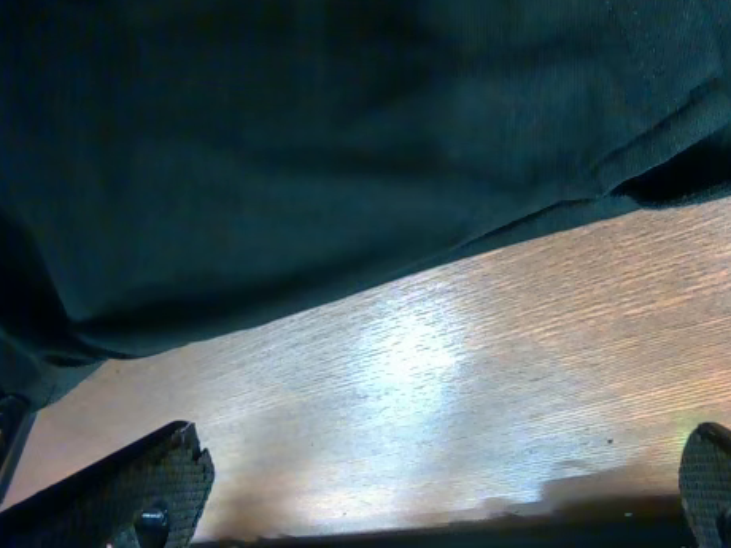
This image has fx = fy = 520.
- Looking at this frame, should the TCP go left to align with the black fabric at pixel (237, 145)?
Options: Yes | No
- Yes
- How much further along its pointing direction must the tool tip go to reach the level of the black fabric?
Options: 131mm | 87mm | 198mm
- 131mm
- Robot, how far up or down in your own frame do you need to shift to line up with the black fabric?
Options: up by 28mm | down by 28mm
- up by 28mm
